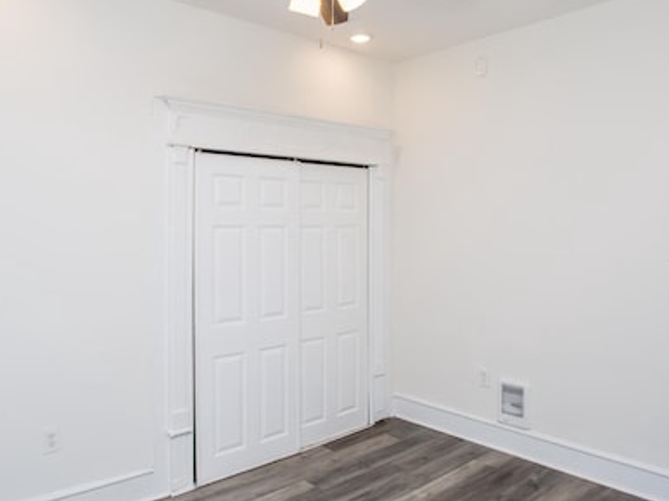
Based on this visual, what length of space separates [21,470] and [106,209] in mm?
1333

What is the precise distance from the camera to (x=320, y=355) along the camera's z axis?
13.1 ft

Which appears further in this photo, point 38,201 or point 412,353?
point 412,353

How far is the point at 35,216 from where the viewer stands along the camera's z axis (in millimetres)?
2765

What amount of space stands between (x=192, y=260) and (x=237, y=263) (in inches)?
12.1

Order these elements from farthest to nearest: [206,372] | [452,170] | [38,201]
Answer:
[452,170] > [206,372] > [38,201]

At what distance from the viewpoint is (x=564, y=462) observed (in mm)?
3472

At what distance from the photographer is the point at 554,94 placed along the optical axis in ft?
11.3

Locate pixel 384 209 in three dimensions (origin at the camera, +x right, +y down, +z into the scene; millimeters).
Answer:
(398, -326, 4348)

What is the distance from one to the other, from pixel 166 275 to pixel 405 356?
2077mm

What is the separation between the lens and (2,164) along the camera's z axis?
2.66m

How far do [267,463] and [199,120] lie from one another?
2208mm

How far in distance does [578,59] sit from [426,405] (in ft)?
8.73

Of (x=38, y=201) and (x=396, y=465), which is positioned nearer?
(x=38, y=201)

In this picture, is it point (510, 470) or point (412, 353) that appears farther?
point (412, 353)

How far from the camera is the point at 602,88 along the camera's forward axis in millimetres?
3215

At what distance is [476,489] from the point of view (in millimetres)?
3260

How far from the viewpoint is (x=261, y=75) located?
3597 millimetres

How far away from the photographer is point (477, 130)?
3.86 meters

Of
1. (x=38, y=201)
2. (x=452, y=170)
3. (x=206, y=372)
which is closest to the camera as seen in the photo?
(x=38, y=201)

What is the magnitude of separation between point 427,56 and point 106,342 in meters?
3.00

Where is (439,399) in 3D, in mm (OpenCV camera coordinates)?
(793, 1114, 4191)

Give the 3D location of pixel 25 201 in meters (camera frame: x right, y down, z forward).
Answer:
(-1.51, -0.25, 2.73)
